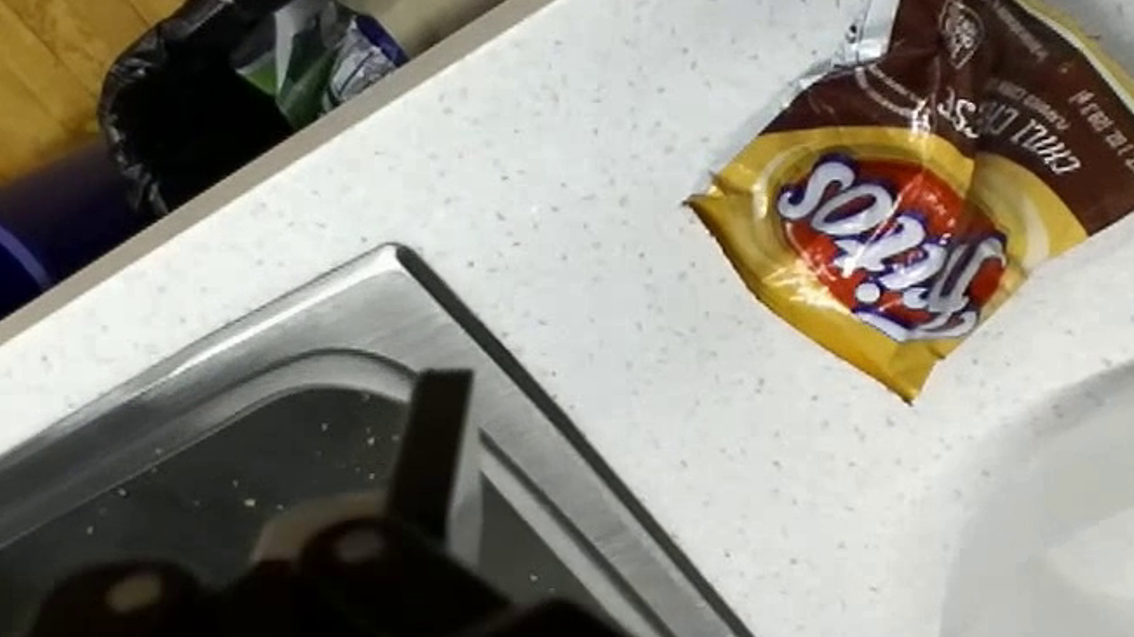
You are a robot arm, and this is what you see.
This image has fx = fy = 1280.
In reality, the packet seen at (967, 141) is 4.9 inches wide.
